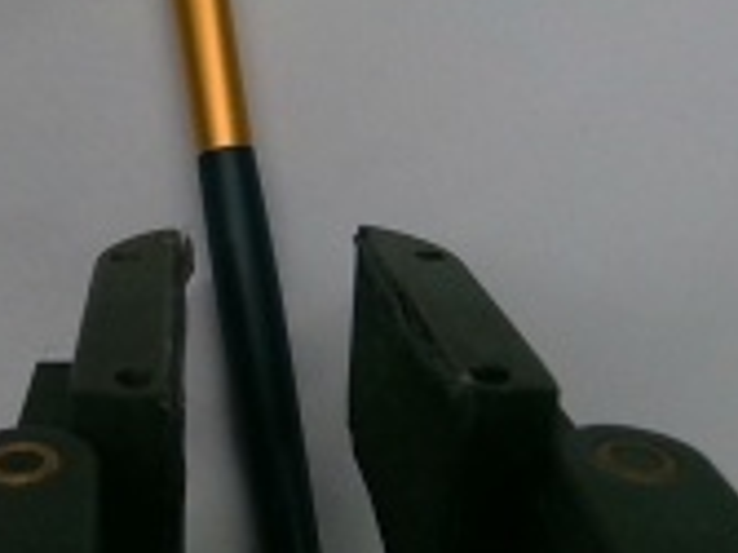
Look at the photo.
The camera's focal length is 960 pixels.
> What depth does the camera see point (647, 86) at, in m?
Approximately 0.136 m
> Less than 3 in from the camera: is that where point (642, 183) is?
No
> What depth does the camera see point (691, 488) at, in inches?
Approximately 2.9 in
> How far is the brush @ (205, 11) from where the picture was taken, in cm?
Approximately 12.5 cm
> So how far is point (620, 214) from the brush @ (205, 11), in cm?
Approximately 6.0 cm
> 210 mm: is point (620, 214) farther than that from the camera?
No
